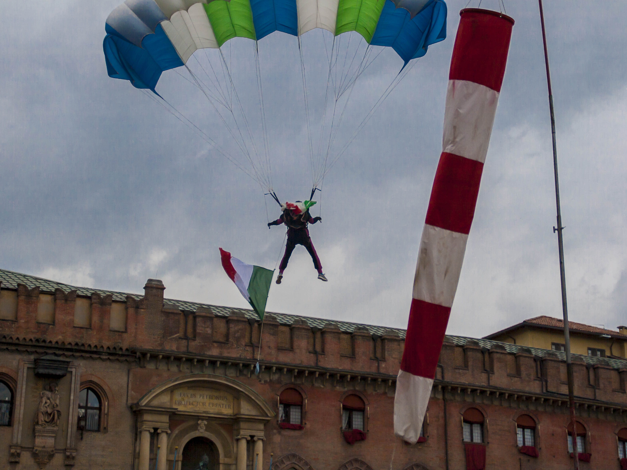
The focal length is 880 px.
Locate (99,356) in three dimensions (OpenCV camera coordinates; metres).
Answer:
(-7.51, 4.28, 30.85)

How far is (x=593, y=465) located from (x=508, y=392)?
5.60 meters

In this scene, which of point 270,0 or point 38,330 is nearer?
point 270,0

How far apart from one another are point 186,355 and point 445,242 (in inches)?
895

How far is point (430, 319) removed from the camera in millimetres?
10527

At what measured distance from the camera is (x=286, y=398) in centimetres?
3374

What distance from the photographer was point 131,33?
24556 millimetres

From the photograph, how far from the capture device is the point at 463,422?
122 ft

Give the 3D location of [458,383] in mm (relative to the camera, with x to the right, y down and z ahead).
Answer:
(6089, 6258, 37047)

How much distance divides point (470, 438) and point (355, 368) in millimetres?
6139

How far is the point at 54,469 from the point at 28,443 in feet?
3.99

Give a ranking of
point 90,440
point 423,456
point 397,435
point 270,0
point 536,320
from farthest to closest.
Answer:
point 536,320, point 423,456, point 90,440, point 270,0, point 397,435

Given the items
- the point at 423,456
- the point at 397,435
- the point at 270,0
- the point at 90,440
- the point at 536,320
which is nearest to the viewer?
the point at 397,435

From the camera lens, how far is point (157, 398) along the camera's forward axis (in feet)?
102

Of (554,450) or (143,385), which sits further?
(554,450)

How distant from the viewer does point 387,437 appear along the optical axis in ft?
116

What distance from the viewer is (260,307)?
3097 centimetres

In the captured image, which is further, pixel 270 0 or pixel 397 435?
pixel 270 0

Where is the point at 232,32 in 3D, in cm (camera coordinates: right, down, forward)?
(-232, -578, 2506)

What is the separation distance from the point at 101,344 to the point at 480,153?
22.9 metres

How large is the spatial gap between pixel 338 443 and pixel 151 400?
25.6ft

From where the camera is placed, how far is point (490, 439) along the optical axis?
1474 inches

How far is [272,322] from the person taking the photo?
34.2 meters
